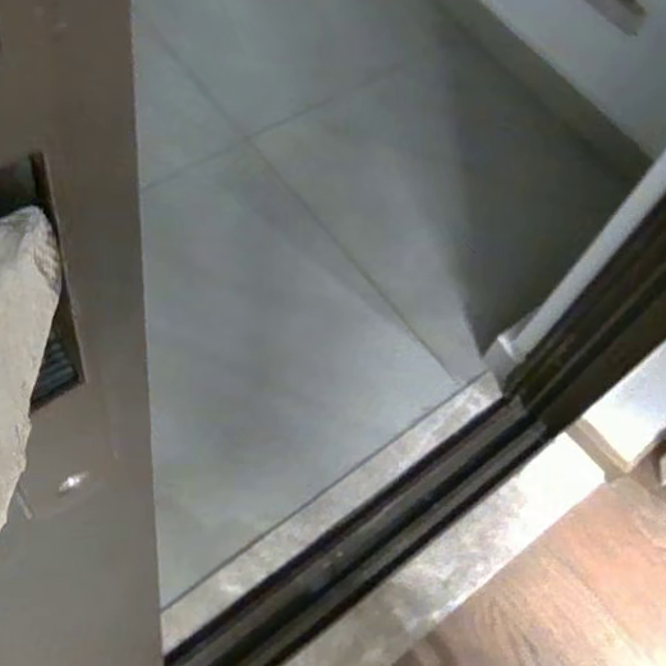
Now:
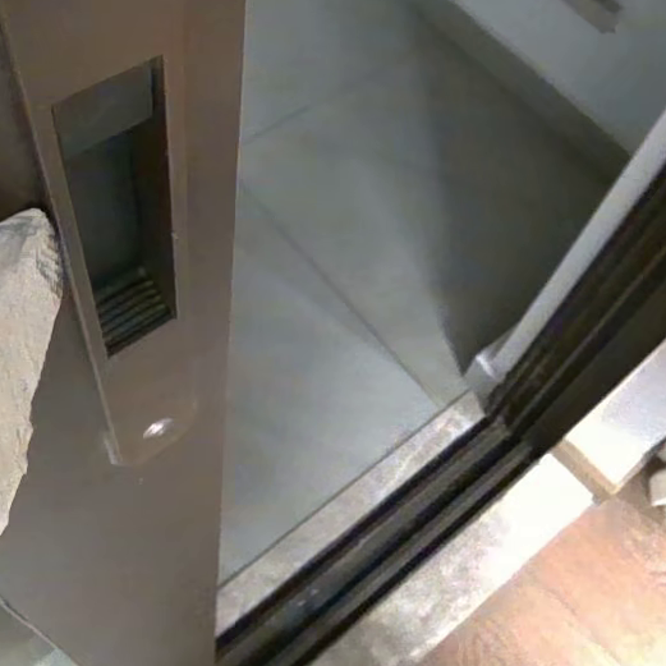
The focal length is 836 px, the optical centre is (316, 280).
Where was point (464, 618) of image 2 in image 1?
[482, 583]
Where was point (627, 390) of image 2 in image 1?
[647, 369]
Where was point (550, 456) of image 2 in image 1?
[565, 435]
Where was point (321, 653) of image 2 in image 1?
[346, 612]
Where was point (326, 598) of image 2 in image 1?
[351, 561]
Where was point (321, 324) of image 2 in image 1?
[347, 301]
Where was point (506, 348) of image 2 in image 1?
[528, 329]
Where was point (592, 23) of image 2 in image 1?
[616, 25]
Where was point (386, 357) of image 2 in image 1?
[409, 336]
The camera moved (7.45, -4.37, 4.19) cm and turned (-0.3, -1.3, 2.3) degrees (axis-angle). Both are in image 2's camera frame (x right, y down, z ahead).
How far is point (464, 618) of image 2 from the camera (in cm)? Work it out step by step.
In image 1: (482, 583)
Lens distortion: small
Without the rotation = (482, 583) rotated by (0.3, 1.3, -2.3) degrees = (513, 572)
Disparity in x = 513 − 464 = 49 px
Pixels from centre = 513 − 316 = 197 px
Depth = (focal length × move right − pixels from centre × move ahead) / disparity = (836 × 7.45 − 197 × 4.19) / 49 = (6228.2 − 825.43) / 49 = 5402.77 / 49 = 110.3 cm
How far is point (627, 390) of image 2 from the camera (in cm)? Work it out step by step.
In image 1: (647, 369)
Lens distortion: small
Without the rotation = (647, 369) rotated by (0.3, 1.3, -2.3) degrees = (672, 352)
Disparity in x = 672 − 627 = 45 px
Pixels from centre = 672 − 316 = 356 px
Depth = (focal length × move right − pixels from centre × move ahead) / disparity = (836 × 7.45 − 356 × 4.19) / 45 = (6228.2 − 1491.64) / 45 = 4736.56 / 45 = 105.3 cm
